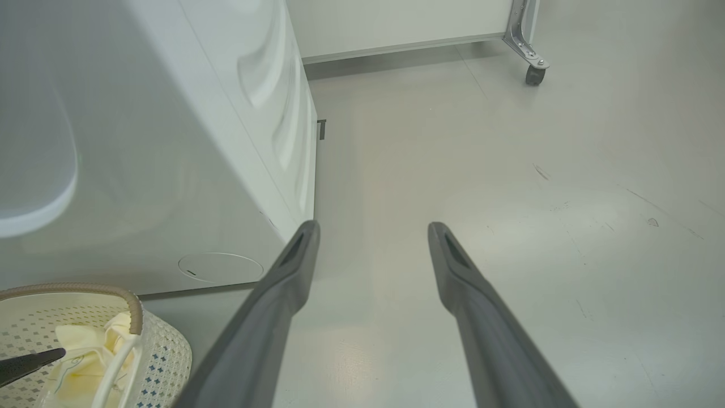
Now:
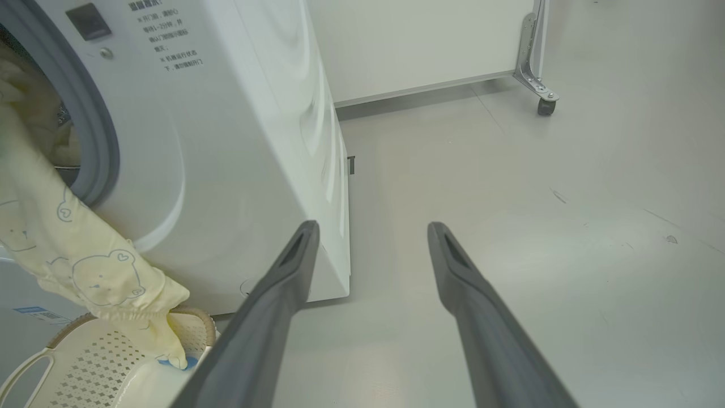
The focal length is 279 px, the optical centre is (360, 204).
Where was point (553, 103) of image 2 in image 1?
[542, 71]
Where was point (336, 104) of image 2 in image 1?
[305, 59]
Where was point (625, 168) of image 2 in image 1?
[611, 144]
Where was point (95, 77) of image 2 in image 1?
out of view
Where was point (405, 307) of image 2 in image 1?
[370, 288]
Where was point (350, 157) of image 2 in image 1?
[320, 121]
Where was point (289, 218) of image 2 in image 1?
[221, 187]
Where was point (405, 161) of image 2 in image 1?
[380, 128]
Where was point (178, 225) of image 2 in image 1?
[77, 193]
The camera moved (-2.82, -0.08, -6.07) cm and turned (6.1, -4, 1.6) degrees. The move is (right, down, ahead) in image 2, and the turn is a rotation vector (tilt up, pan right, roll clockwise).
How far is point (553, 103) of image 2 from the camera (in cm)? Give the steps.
In image 1: (542, 71)
Lens distortion: small
Corrected for the turn = (542, 71) rotated by (-6.1, 4, -1.6) degrees = (558, 95)
Parallax in y = 95 − 103 = -8 px, too small to triangulate
Depth by eye ≈ 78.8 cm
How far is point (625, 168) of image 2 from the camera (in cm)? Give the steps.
In image 1: (611, 144)
Lens distortion: too large to triangulate
Depth by eye ≈ 62.5 cm
